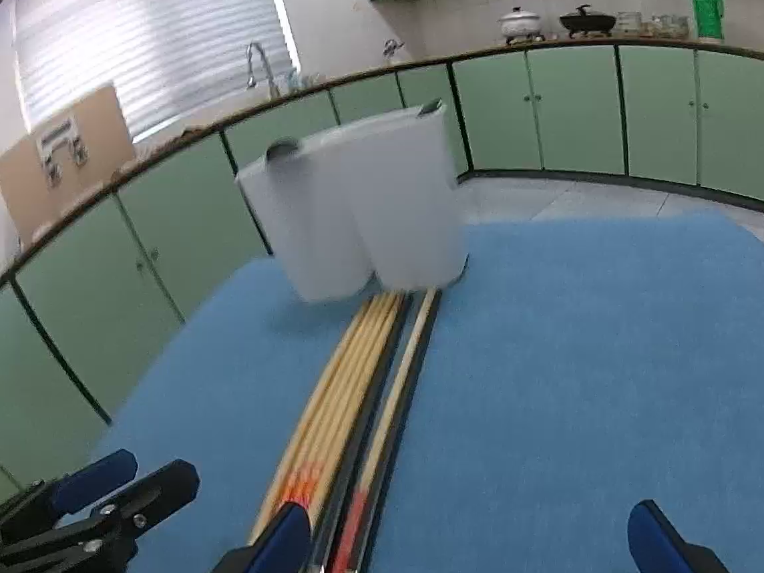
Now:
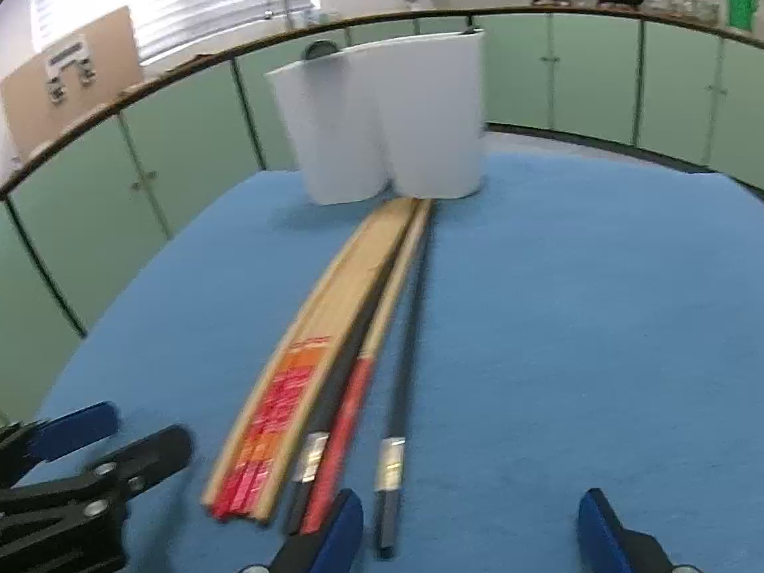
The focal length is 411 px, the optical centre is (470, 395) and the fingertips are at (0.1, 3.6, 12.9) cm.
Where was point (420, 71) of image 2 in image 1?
[384, 164]
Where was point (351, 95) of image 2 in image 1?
[320, 195]
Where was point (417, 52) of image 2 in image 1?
[378, 145]
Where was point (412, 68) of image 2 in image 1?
[376, 162]
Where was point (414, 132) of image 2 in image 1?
[389, 227]
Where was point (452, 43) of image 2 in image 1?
[412, 130]
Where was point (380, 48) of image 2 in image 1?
[341, 144]
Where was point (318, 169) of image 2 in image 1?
[300, 269]
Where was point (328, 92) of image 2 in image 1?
[297, 193]
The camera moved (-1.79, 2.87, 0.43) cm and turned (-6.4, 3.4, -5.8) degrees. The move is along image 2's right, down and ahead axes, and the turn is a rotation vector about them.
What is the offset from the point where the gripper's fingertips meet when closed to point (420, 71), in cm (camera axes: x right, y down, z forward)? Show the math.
Match in image 1: (384, 164)
Lens distortion: too large to triangulate
Depth by eye ≈ 18.9 cm
Right of the camera ≈ -3.1 cm
Down from the camera ≈ -19.6 cm
Offset = (right, down, depth) - fingertips = (-3.1, -19.6, 18.9) - (0.1, 3.6, 12.9) = (-3.2, -23.2, 6.0) cm
If I closed now, would that point be between the fingertips? no
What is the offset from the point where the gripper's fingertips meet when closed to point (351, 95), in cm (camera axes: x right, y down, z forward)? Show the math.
Match in image 1: (320, 195)
Lens distortion: too large to triangulate
Depth by eye ≈ 21.0 cm
Right of the camera ≈ -7.9 cm
Down from the camera ≈ -19.9 cm
Offset = (right, down, depth) - fingertips = (-7.9, -19.9, 21.0) - (0.1, 3.6, 12.9) = (-8.0, -23.5, 8.1) cm
If I closed now, would that point be between the fingertips? no
